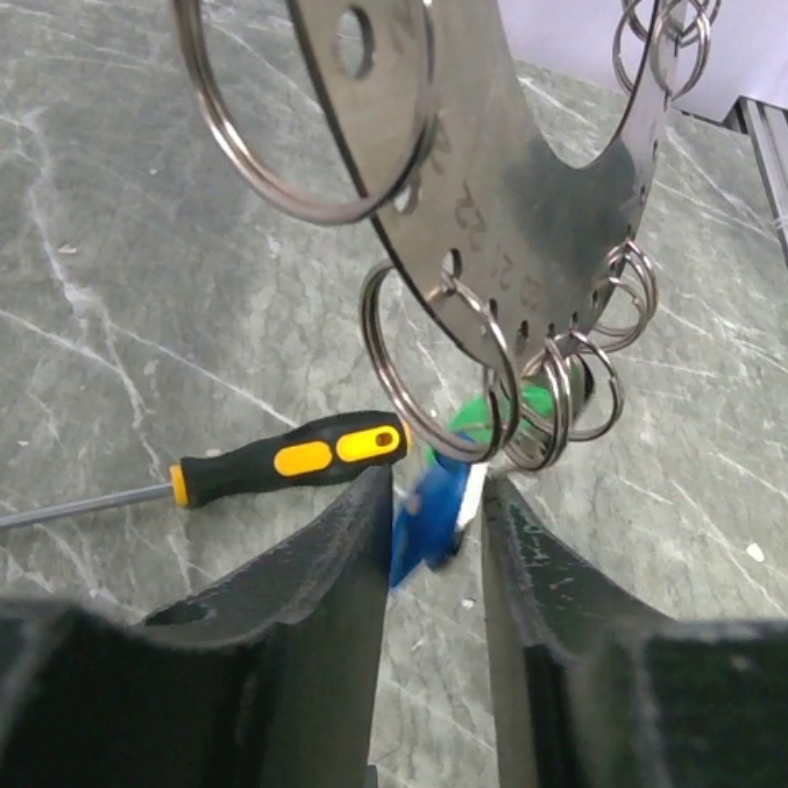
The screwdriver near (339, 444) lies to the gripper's left.
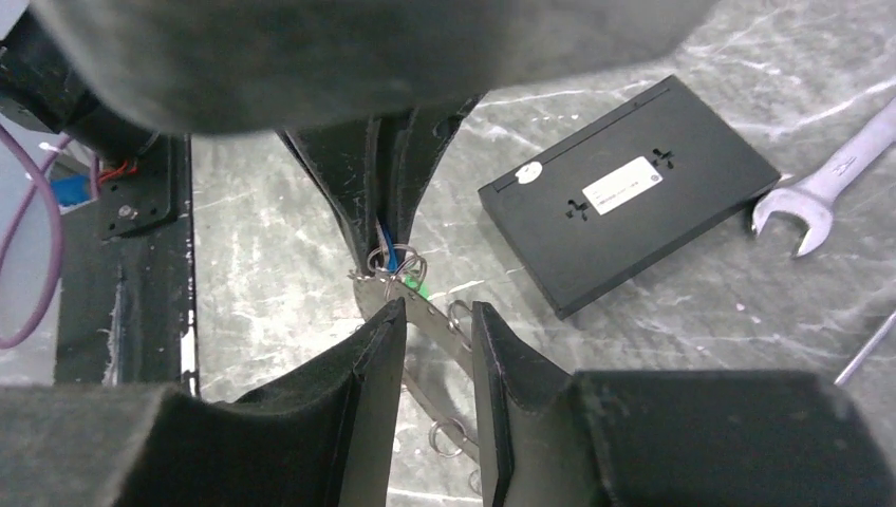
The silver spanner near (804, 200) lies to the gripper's right.
